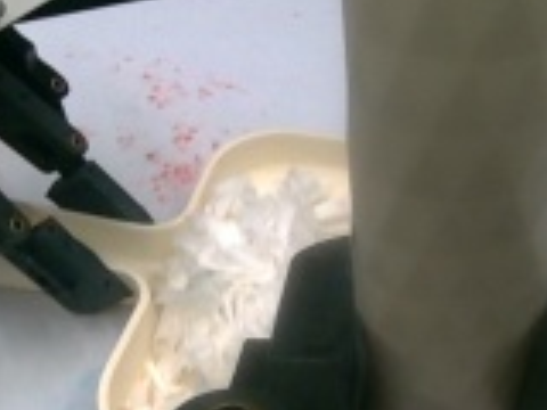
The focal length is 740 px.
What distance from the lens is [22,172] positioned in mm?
355

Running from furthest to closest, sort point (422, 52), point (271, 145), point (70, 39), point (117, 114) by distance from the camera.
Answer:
point (70, 39) > point (117, 114) > point (271, 145) > point (422, 52)

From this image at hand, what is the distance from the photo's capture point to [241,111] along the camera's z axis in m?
0.39

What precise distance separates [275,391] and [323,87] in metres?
0.34

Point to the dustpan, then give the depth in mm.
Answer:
[217,264], 270 mm

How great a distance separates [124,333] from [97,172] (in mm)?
68

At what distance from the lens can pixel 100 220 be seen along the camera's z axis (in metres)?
0.28

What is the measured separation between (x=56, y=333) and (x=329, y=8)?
0.964ft

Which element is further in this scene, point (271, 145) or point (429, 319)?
point (271, 145)

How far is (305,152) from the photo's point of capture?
0.32 metres

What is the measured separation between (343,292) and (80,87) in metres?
0.35

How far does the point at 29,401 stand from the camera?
10.05 inches

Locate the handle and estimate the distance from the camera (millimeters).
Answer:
[473,128], 66 millimeters

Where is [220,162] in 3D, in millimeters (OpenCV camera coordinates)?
(-20, -17, 314)

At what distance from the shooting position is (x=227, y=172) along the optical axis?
0.32 metres

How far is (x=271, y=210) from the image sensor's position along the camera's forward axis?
0.29 meters

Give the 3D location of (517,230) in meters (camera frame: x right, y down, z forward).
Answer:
(0.025, 0.003, 0.073)

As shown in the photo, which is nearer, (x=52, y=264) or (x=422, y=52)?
(x=422, y=52)

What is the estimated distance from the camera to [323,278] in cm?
9.7
